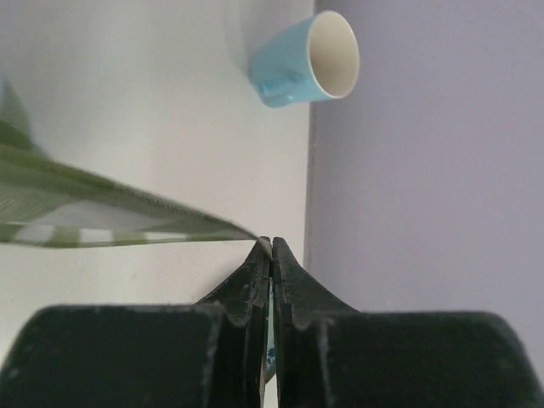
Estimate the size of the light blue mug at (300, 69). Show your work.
Actual size ~ 11.7 cm
Opposite edges: (256, 90), (356, 43)
Size in the image = sqrt((356 - 256)**2 + (90 - 43)**2) = 110 px
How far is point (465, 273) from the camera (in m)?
0.379
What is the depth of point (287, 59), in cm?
32.3
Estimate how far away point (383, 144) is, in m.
0.444
